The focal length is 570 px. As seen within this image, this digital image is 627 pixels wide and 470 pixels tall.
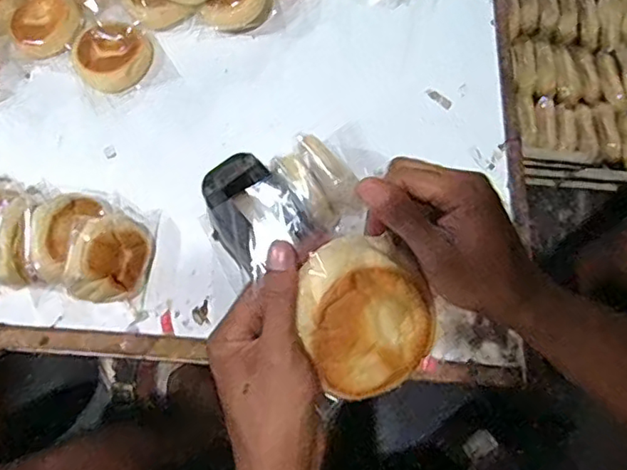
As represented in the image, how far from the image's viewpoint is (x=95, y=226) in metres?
0.595

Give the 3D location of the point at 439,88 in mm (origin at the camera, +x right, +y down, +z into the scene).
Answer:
(163, -192, 719)

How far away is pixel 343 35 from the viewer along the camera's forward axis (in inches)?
28.95

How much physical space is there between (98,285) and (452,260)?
0.389 m

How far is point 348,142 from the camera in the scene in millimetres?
699

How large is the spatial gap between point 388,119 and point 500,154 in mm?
142

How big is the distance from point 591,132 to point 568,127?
39 mm

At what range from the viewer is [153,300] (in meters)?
0.651

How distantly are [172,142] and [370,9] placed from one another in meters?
0.322

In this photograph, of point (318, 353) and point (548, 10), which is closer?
point (318, 353)

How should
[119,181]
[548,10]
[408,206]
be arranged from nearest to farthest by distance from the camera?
[408,206] < [119,181] < [548,10]

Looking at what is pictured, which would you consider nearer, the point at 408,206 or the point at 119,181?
the point at 408,206

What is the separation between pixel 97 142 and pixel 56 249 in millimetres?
166

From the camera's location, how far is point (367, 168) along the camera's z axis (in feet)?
2.275

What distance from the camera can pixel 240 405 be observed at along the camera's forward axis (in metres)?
0.341

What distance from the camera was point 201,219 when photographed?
67.1 cm

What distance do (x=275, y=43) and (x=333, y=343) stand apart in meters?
0.491

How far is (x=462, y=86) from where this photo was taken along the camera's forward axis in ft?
2.349

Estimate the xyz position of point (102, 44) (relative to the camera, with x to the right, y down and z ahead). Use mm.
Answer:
(-276, -249, 704)

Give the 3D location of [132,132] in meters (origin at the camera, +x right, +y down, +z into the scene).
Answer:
(-0.230, -0.132, 0.704)

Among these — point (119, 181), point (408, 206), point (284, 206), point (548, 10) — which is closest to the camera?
point (408, 206)

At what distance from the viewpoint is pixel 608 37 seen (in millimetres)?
973
